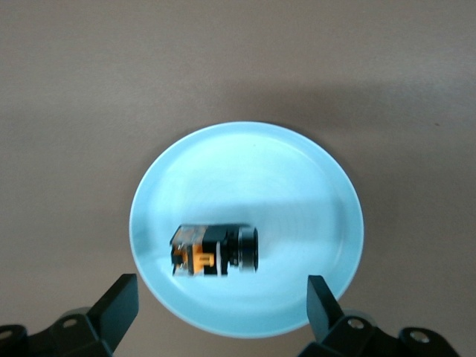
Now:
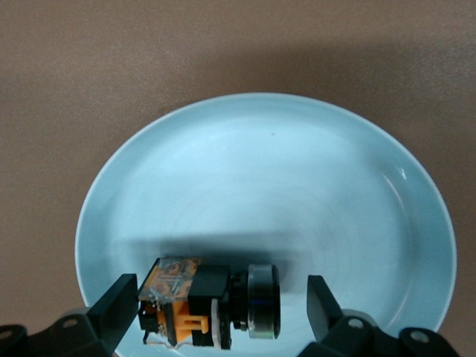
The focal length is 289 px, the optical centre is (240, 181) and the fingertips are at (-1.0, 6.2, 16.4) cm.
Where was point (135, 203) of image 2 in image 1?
[167, 187]
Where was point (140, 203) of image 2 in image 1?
[171, 187]
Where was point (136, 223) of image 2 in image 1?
[167, 201]
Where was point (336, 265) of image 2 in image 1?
[296, 229]
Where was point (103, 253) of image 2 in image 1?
[145, 221]
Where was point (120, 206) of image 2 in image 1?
[157, 190]
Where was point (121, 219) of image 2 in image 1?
[158, 198]
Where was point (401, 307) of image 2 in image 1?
[338, 257]
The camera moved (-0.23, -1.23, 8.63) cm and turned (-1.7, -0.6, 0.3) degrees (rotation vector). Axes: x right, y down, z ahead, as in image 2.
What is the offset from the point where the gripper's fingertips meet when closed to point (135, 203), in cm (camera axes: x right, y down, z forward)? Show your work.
Same point in image 1: (167, 187)
Lens distortion: small
With the camera's turn undone = (167, 187) rotated by (1.7, 0.6, -0.3) degrees = (170, 179)
Shift in x = 170 - 135 = 35 px
Pixels from centre = 170 - 240 = -70 px
Depth = (focal length * move right - pixels from centre * move ahead) / shift = (289 * (-0.23) - (-70) * 8.63) / 35 = (-66.47 - (-604.1)) / 35 = 537.63 / 35 = 15.4 cm
Right of the camera = (x - centre x) * depth / focal length = (135 - 240) * 15.4 / 289 = -5.6 cm
Down from the camera = (y - centre y) * depth / focal length = (203 - 181) * 15.4 / 289 = 1.2 cm
Offset = (right, down, depth) - fingertips = (-5.6, 1.2, 15.4) - (-1.0, 6.2, 16.4) = (-4.6, -5.0, -1.0) cm
Between the fingers? no
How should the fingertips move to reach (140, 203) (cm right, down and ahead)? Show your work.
Same point in image 1: (171, 187)
Lens distortion: small
With the camera's turn undone = (171, 187) rotated by (1.7, 0.6, -0.3) degrees = (174, 179)
Shift in x = 174 - 140 = 34 px
Pixels from centre = 174 - 240 = -66 px
Depth = (focal length * move right - pixels from centre * move ahead) / shift = (289 * (-0.23) - (-66) * 8.63) / 34 = (-66.47 - (-569.58)) / 34 = 503.11 / 34 = 14.8 cm
Right of the camera = (x - centre x) * depth / focal length = (140 - 240) * 14.8 / 289 = -5.1 cm
Down from the camera = (y - centre y) * depth / focal length = (203 - 181) * 14.8 / 289 = 1.1 cm
Offset = (right, down, depth) - fingertips = (-5.1, 1.1, 14.8) - (-1.0, 6.2, 16.4) = (-4.1, -5.1, -1.6) cm
Between the fingers? no
